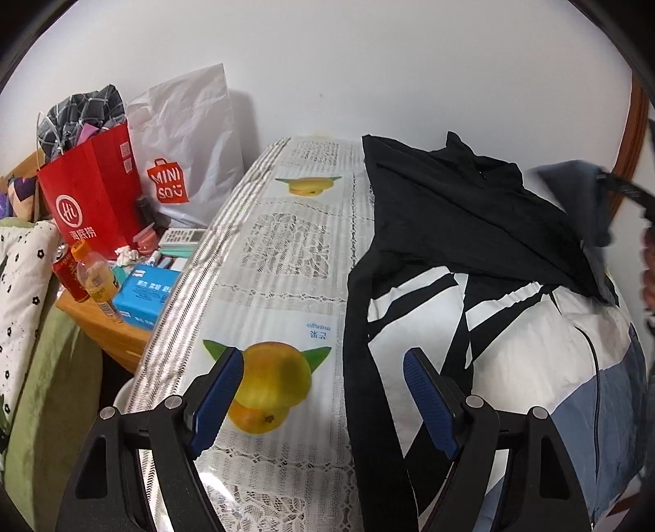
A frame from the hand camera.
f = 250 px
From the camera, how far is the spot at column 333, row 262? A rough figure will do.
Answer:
Approx. 22 centimeters
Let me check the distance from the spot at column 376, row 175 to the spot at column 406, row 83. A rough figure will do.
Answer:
Approx. 23 centimeters
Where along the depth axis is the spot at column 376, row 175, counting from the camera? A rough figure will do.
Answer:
Approx. 30 centimeters
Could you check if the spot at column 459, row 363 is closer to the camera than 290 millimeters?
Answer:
Yes
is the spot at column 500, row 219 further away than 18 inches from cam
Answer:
No
